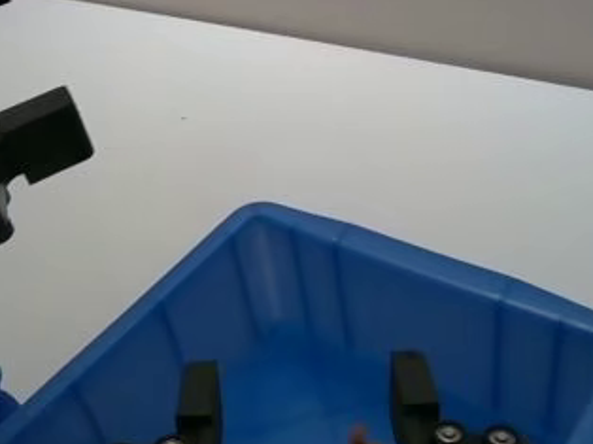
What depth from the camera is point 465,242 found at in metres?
0.414

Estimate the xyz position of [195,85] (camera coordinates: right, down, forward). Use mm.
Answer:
(-81, -110, 594)

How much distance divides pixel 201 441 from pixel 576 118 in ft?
1.352

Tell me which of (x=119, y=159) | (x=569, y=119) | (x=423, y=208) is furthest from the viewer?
(x=119, y=159)

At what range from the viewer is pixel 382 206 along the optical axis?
0.449 metres

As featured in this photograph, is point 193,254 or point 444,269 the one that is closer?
point 444,269

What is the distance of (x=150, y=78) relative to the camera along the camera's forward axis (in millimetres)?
612

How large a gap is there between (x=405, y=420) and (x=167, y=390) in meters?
0.184

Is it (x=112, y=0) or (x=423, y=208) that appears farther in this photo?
(x=112, y=0)

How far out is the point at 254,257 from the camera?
35.0 centimetres

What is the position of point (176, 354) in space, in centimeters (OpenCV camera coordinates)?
(-5.2, 5.7, 32.2)

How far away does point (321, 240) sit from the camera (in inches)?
12.82

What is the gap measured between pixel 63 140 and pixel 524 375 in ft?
0.676

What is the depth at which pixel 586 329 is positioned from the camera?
0.266m

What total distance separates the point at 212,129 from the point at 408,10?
0.580 ft

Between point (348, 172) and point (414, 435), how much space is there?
0.334 meters

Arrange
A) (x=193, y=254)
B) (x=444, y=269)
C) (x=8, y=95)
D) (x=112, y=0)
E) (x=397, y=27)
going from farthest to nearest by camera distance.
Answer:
(x=112, y=0) → (x=8, y=95) → (x=397, y=27) → (x=193, y=254) → (x=444, y=269)

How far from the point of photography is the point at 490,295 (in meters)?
0.287

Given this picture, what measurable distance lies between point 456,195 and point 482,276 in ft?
0.524

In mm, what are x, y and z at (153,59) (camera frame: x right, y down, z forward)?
(-124, -141, 639)

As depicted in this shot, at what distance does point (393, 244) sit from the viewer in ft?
1.028

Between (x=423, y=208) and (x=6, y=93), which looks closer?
(x=423, y=208)

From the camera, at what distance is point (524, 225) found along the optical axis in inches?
16.49
